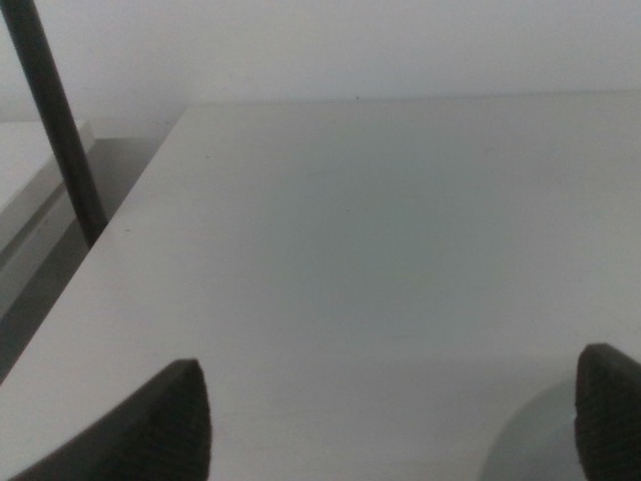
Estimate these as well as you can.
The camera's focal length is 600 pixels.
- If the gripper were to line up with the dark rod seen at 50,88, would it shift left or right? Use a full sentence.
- The side of the gripper that the dark rod seen at 50,88 is on is the left.
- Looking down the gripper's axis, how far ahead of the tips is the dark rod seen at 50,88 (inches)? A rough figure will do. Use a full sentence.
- To be level with the dark rod seen at 50,88, the gripper must still advance 12 in.
